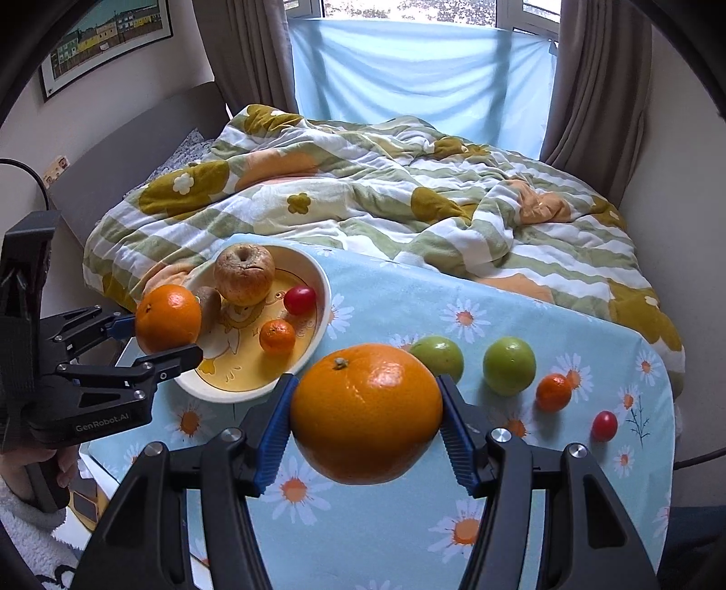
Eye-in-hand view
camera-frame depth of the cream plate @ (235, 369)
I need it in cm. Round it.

About 26 centimeters.

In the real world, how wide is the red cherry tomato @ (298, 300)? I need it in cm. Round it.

About 3 centimeters.

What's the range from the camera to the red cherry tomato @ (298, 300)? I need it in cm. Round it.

About 28 centimeters.

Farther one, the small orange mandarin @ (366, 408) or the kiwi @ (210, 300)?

The kiwi.

